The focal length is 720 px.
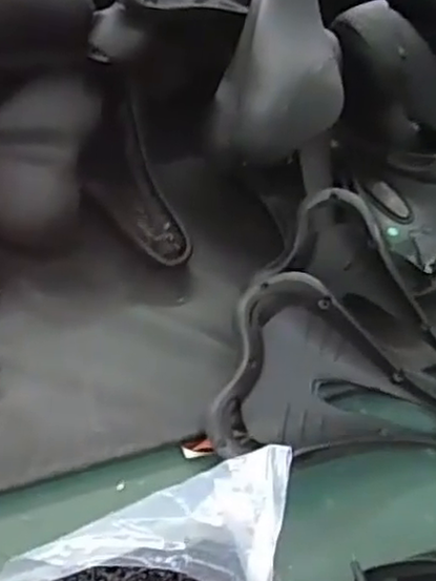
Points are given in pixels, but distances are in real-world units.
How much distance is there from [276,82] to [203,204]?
0.163 m

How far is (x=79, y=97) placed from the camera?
2.072ft

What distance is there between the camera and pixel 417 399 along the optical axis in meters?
0.572

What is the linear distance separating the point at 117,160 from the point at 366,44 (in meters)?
0.252

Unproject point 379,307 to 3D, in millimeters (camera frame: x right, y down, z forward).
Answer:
(134, 14, 597)

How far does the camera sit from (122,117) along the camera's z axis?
69.0 centimetres

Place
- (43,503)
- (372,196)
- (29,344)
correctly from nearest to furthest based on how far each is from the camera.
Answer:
(43,503) < (29,344) < (372,196)

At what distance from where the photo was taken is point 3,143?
632mm

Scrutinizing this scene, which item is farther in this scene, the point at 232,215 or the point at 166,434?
the point at 232,215

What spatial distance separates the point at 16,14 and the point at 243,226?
26.8 centimetres

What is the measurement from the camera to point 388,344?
60.1 cm

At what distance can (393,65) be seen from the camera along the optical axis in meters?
0.649

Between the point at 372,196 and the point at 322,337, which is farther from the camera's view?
the point at 372,196

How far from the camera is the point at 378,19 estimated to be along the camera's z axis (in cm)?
66.1

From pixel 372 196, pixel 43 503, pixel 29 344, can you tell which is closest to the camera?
pixel 43 503

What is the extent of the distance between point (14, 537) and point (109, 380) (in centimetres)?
13.5

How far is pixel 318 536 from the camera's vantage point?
20.91 inches

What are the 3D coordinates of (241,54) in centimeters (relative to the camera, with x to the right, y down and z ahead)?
(2.1, -20.9, 64.1)

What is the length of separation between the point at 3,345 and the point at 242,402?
204mm

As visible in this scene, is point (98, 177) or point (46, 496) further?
point (98, 177)

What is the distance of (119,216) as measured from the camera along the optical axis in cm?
66.8

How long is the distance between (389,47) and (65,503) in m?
0.474

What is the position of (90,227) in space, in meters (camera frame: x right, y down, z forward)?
(-0.115, -0.057, 0.654)
